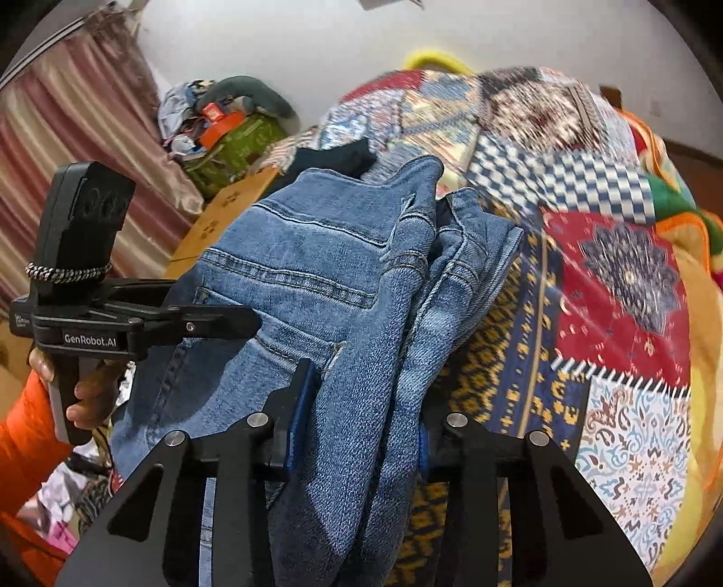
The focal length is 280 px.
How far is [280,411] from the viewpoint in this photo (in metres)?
0.08

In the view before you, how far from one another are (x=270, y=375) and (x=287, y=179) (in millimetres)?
475

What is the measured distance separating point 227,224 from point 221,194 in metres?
0.30

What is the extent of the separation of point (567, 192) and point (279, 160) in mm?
917

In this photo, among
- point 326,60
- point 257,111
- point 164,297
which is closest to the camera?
point 164,297

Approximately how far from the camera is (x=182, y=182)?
58.71 inches

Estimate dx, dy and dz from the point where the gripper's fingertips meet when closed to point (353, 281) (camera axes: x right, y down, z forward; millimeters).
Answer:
(-1, -46, 13)

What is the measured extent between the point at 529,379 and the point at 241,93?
1.77 meters

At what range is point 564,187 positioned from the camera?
0.807ft

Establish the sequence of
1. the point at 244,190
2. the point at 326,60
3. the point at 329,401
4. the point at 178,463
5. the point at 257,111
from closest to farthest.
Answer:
1. the point at 178,463
2. the point at 329,401
3. the point at 244,190
4. the point at 326,60
5. the point at 257,111

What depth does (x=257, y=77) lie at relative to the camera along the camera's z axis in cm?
121.3

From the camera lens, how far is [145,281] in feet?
0.57

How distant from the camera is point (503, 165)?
0.27 meters

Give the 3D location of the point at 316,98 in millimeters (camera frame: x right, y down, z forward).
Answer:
(-215, -1168, 1300)

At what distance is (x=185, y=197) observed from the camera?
151.5 cm

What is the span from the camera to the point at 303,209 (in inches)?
7.10

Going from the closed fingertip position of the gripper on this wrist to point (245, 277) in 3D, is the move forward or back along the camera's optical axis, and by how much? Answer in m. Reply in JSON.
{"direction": "forward", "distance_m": 0.025}

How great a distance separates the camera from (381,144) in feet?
1.70

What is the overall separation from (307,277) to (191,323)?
0.07 metres

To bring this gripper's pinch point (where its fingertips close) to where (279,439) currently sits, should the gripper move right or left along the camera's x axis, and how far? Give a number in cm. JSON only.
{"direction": "left", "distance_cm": 2.2}

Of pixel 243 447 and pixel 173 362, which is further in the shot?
pixel 173 362

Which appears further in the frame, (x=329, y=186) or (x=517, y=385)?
(x=329, y=186)

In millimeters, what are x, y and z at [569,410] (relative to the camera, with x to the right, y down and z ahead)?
(143, 73, 133)

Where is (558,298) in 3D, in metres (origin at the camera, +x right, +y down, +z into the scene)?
(0.164, -0.001, 0.180)

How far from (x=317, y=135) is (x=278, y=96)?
3.483 ft

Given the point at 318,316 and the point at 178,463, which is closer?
the point at 178,463

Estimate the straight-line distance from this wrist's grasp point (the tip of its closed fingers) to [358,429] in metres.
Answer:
0.05
